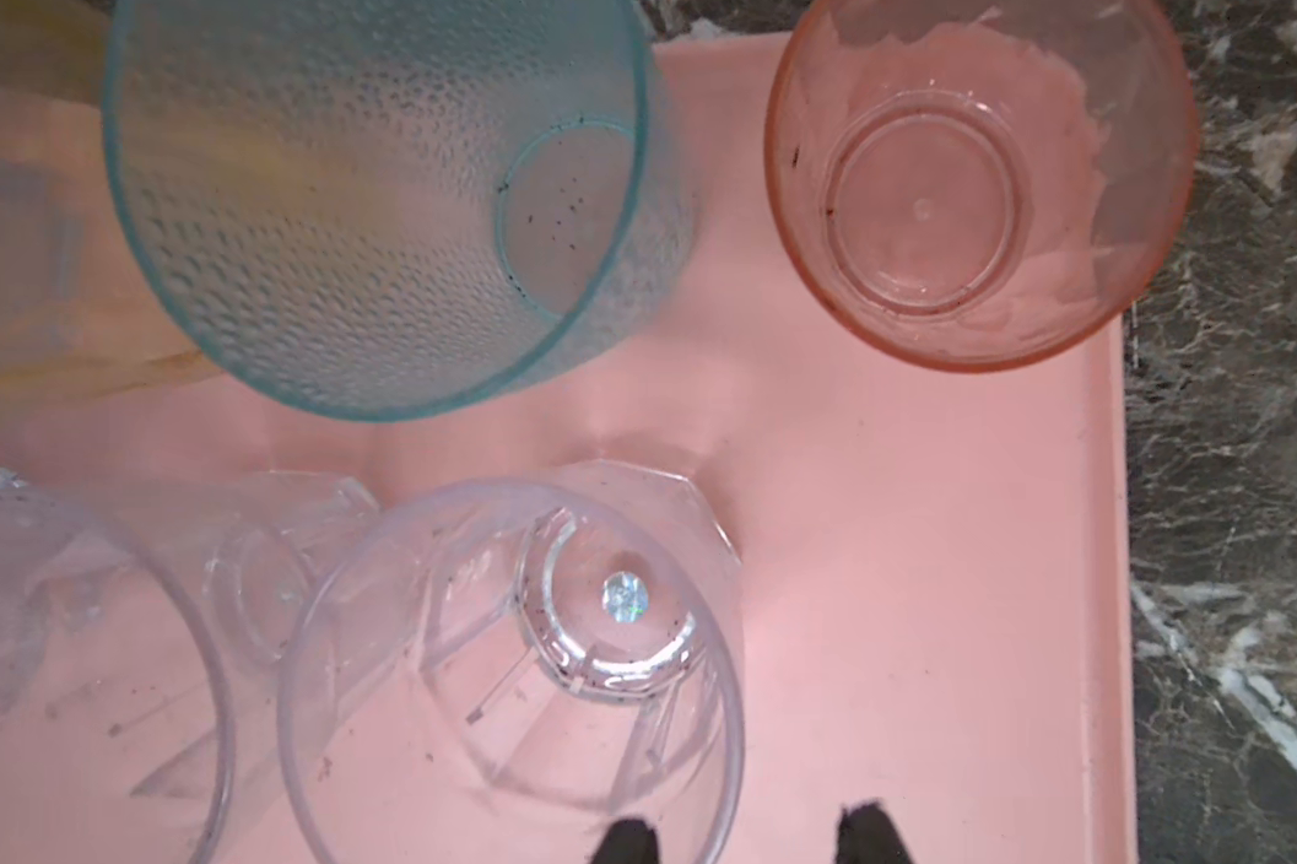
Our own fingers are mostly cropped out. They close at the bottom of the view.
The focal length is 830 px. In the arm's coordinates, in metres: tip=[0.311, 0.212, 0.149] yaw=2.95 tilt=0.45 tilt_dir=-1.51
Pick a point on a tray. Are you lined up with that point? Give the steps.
Tray: at (951, 678)
Spot straight below the gripper: (799, 564)
Gap right in the picture ≈ 0.041 m
Gap up in the picture ≈ -0.029 m
Picture right, in the arm's axes = (cos(yaw), sin(yaw)) = (cos(2.95), sin(2.95)) = (-0.982, 0.190)
Picture up, in the arm's axes = (-sin(yaw), cos(yaw)) = (-0.190, -0.982)
Move = gap right × picture right + gap up × picture up = 0.041 × (-0.982, 0.190) + (-0.029) × (-0.190, -0.982) = (-0.035, 0.036) m
New position = tip + move = (0.311, 0.212) + (-0.035, 0.036) = (0.276, 0.248) m
Distance to move = √((-0.035)² + 0.036²) = 0.050 m
Lined up (within 0.02 m)? 0.050 ≥ 0.02, so no
